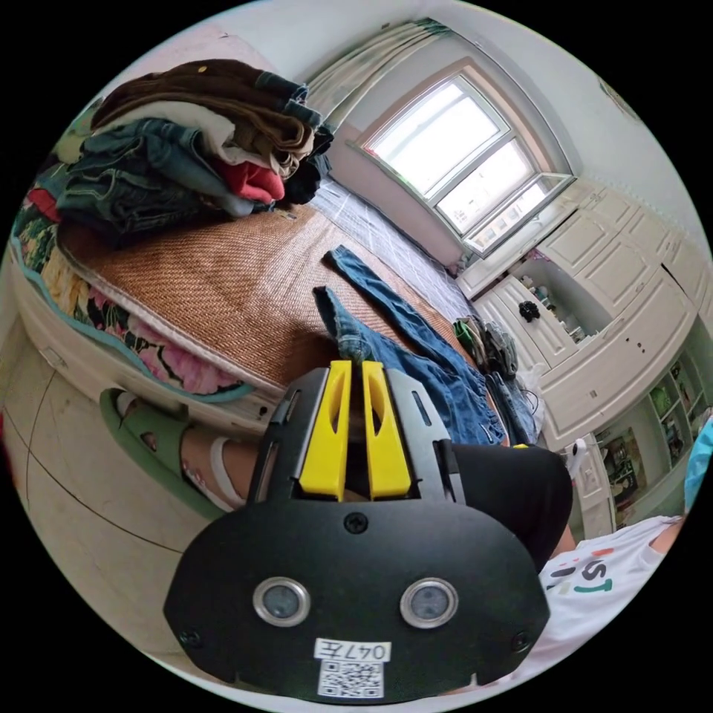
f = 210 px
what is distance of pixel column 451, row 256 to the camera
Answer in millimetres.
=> 4728 millimetres
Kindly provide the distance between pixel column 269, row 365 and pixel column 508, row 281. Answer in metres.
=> 4.796 metres
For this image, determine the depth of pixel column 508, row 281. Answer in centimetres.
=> 349.6 centimetres
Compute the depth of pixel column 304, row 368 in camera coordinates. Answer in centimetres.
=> 54.6 centimetres
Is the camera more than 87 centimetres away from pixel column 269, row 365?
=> no
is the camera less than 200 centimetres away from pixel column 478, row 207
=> no
